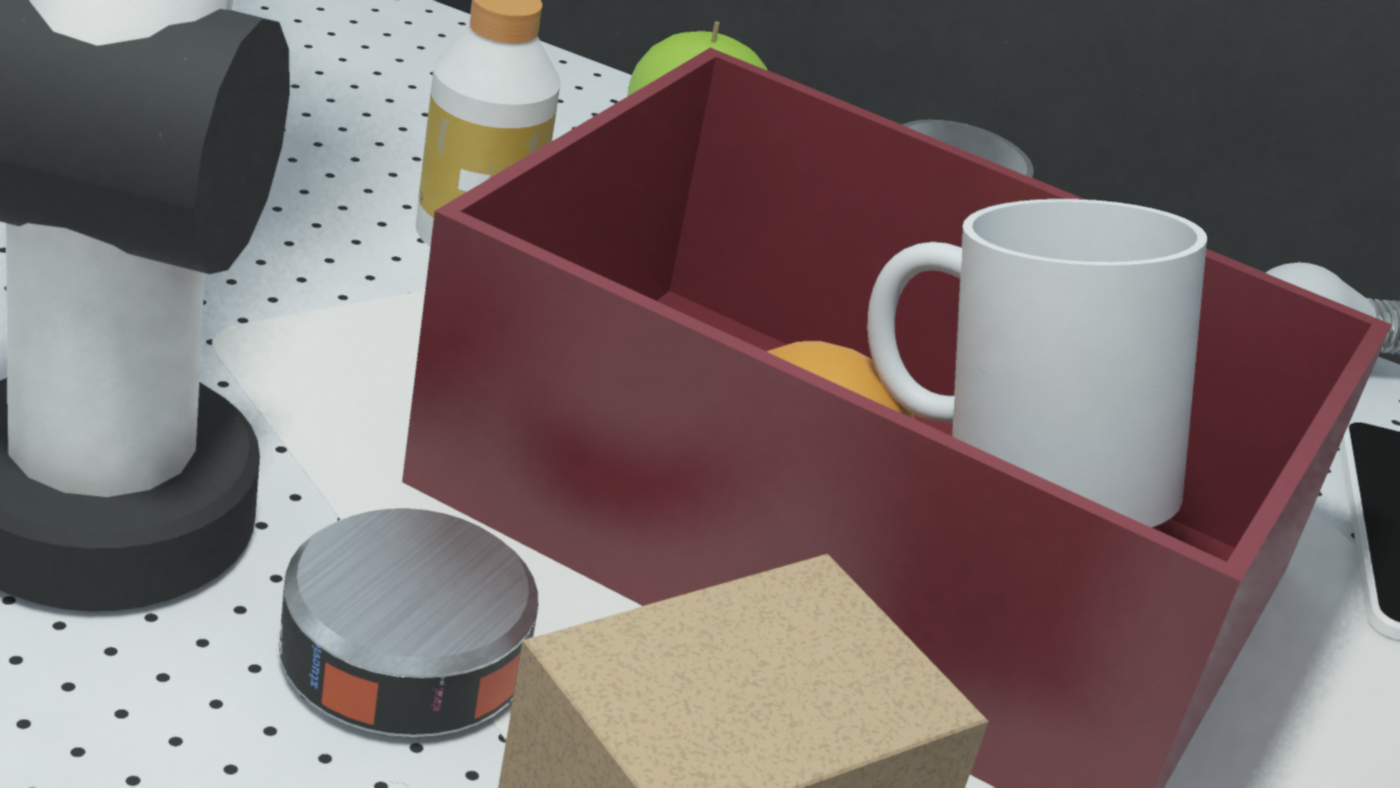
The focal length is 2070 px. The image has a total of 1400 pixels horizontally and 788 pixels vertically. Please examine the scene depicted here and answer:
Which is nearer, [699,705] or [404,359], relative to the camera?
[699,705]

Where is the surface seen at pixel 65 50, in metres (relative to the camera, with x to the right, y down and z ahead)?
(-0.188, -0.102, 0.615)

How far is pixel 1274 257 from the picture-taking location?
4.225ft

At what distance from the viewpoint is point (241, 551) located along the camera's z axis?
2.412 feet

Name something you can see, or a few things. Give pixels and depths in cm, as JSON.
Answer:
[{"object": "can", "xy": [406, 621], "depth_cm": 67.5}]

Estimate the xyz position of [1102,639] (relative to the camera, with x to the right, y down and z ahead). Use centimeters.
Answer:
(12.9, 7.8, 66.3)

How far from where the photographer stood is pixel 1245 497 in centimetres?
83.7

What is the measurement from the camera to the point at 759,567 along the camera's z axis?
2.366 feet

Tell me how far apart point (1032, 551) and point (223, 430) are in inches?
11.43

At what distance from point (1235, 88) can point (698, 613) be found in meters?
0.756

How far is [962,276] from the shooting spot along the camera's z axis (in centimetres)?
71.4

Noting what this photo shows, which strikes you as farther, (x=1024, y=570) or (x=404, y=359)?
(x=404, y=359)

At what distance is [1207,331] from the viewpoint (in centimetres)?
81.4

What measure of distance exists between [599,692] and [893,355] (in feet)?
0.735

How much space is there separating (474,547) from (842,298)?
0.246m

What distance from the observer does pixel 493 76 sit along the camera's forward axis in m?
0.890

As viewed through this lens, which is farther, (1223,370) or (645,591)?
(1223,370)

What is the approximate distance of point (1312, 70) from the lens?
4.020ft
